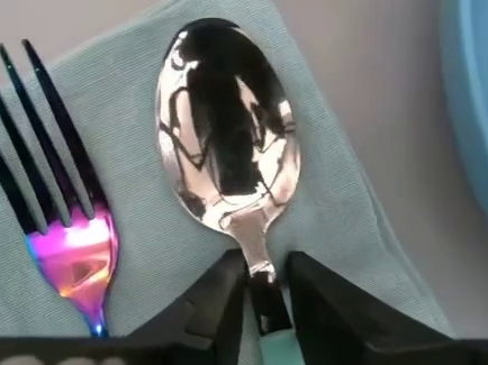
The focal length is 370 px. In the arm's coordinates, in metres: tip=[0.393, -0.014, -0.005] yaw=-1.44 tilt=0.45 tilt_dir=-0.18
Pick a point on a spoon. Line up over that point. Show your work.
Spoon: pixel (227, 146)
Where the gripper would land: (268, 269)
Gap right in the image ≈ -0.014 m
Gap up in the image ≈ 0.034 m
Image right, in the arm's axes = (cos(yaw), sin(yaw)) = (cos(-1.44), sin(-1.44)) = (0.130, -0.991)
Image up, in the arm's axes = (-sin(yaw), cos(yaw)) = (0.991, 0.130)
Move = gap right · image right + gap up · image up = -0.014 · (0.130, -0.991) + 0.034 · (0.991, 0.130) = (0.032, 0.018) m
New position = tip + move = (0.393, -0.014) + (0.032, 0.018) = (0.425, 0.004) m
Length of the move = √(0.032² + 0.018²) = 0.037 m
Lined up before moving (within 0.02 m)? 0.037 ≥ 0.02, so no
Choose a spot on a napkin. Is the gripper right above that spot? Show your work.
Napkin: pixel (324, 213)
Where the gripper would land: (268, 269)
Gap right in the image ≈ 0.015 m
Gap up in the image ≈ 0.016 m
Image right, in the arm's axes = (cos(yaw), sin(yaw)) = (cos(-1.44), sin(-1.44)) = (0.130, -0.991)
Image up, in the arm's axes = (-sin(yaw), cos(yaw)) = (0.991, 0.130)
Move = gap right · image right + gap up · image up = 0.015 · (0.130, -0.991) + 0.016 · (0.991, 0.130) = (0.018, -0.013) m
New position = tip + move = (0.393, -0.014) + (0.018, -0.013) = (0.411, -0.027) m
Length of the move = √(0.018² + (-0.013)²) = 0.022 m
Lined up (within 0.02 m)? 0.022 ≥ 0.02, so no
